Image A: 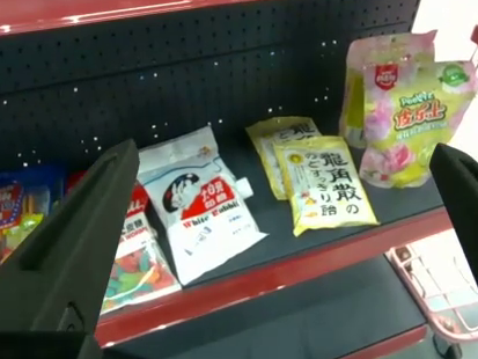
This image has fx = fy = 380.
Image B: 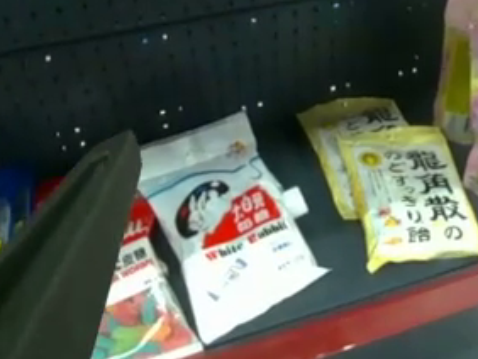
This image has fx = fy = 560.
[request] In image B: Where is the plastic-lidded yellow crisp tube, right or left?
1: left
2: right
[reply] 2
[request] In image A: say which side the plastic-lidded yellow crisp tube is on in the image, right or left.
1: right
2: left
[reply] 1
